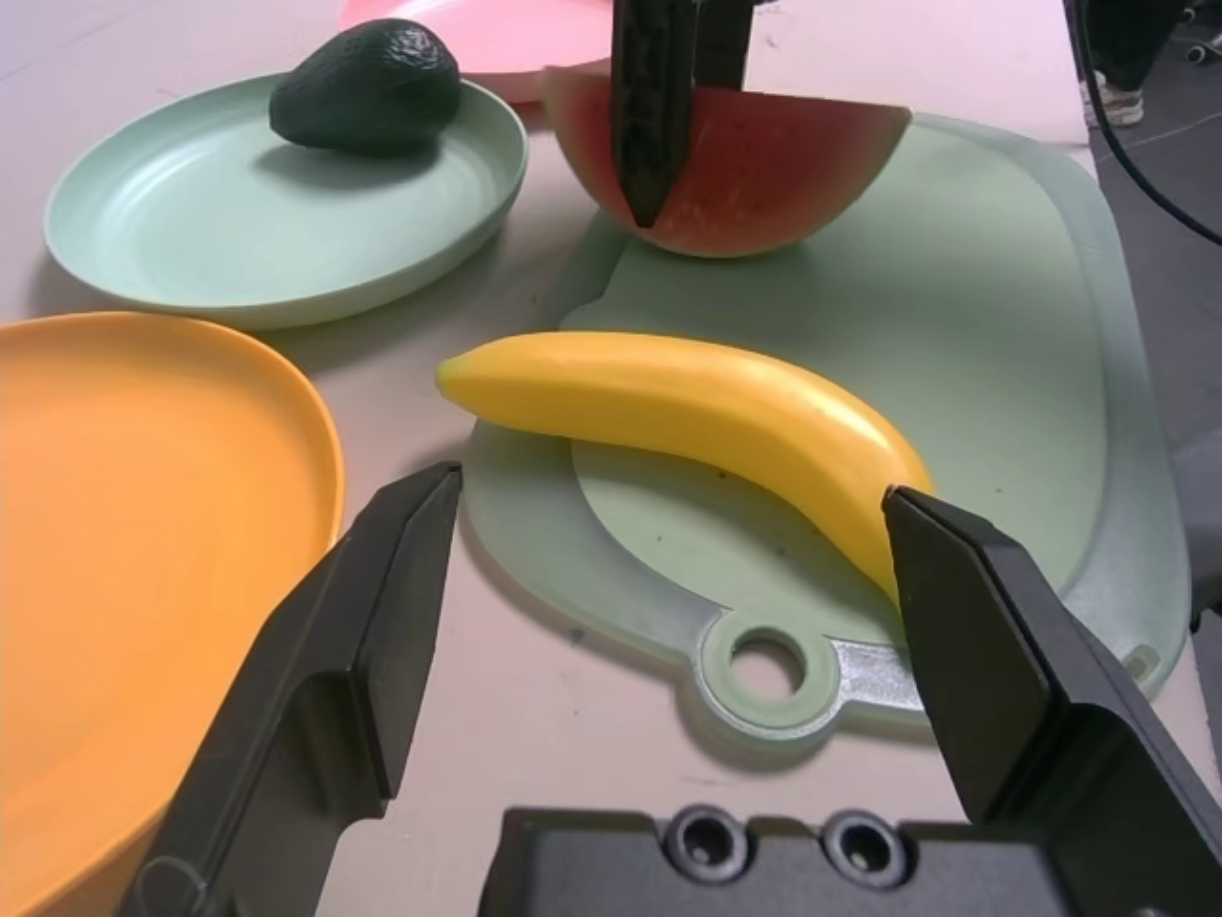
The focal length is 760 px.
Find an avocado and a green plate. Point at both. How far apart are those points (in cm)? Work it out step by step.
Avocado: at (367, 86), depth ≈ 33.6 cm
Green plate: at (210, 218), depth ≈ 33.5 cm
Gap in the image plane ≈ 9.2 cm
Depth gap = 33.6 - 33.5 = 0.1 cm
Straight-line distance = sqrt(gap in the image plane^2 + depth gap^2) = sqrt(9.2^2 + 0.1^2) = 9.2 cm
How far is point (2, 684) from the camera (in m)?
0.195
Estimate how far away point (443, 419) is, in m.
0.260
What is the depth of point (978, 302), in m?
0.291
